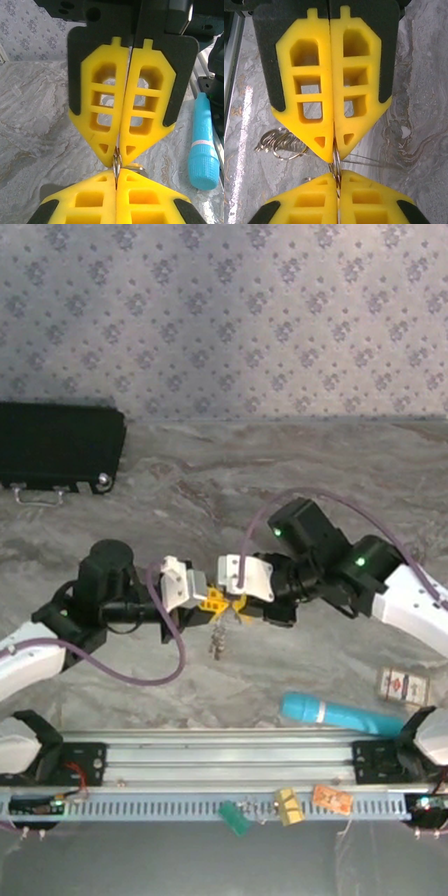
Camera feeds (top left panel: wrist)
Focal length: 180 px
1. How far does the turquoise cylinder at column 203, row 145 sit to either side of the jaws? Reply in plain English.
Taken left-right from the claw, the turquoise cylinder at column 203, row 145 is located 141 millimetres right.
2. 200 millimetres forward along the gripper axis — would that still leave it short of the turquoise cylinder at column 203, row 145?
No
